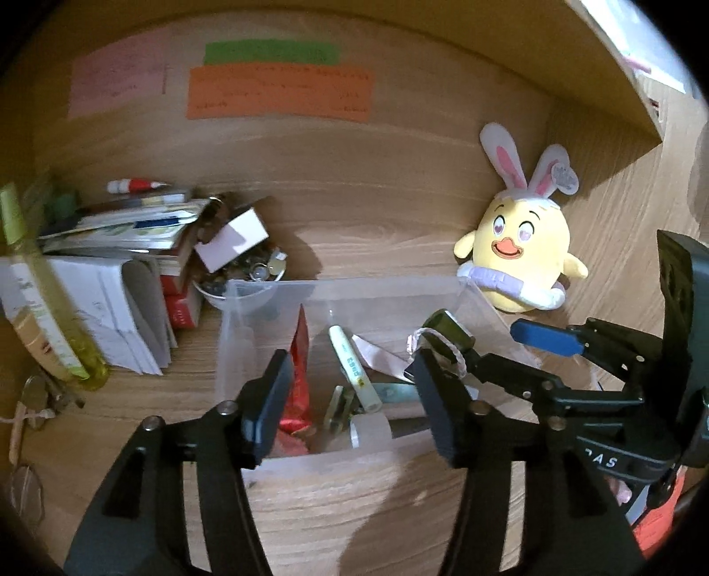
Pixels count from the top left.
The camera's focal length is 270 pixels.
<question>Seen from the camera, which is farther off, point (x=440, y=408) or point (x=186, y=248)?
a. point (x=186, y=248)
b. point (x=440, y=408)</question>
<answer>a</answer>
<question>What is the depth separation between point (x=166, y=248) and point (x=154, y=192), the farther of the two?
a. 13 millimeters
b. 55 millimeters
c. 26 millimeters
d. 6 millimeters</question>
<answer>b</answer>
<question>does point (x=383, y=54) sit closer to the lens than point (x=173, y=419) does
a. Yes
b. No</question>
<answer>b</answer>
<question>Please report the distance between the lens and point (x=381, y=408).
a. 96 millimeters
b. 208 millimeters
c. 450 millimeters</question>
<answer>b</answer>
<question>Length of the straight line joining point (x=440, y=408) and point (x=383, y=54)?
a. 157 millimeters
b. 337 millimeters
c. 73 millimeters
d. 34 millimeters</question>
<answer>b</answer>
